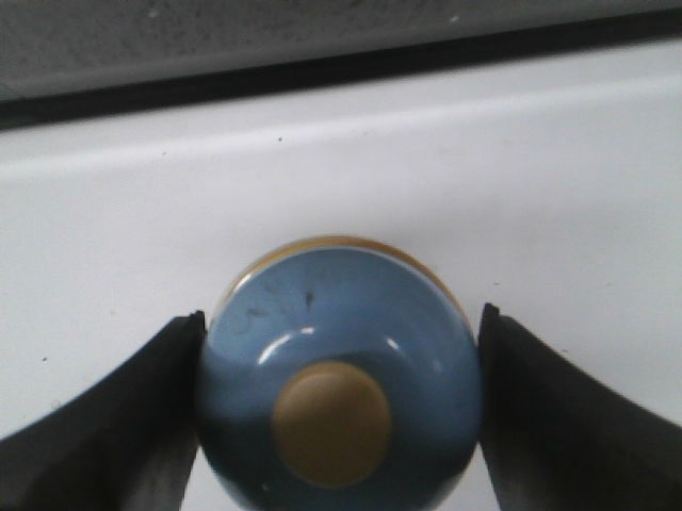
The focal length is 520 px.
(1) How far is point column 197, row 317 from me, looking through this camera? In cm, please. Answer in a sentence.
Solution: The range from the camera to point column 197, row 317 is 11.4 centimeters.
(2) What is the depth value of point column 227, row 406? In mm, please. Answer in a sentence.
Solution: Point column 227, row 406 lies at roughly 91 millimeters from the camera.
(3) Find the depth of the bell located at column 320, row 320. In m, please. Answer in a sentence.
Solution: In camera coordinates, the bell located at column 320, row 320 has a depth of 0.090 meters.
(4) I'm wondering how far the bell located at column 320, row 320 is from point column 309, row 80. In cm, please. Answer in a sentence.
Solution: From point column 309, row 80 to the bell located at column 320, row 320 it is 16.0 centimeters.
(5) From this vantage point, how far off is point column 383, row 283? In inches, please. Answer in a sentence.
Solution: In this image, the depth of point column 383, row 283 is roughly 3.7 inches.
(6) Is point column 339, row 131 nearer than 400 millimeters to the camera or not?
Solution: Yes
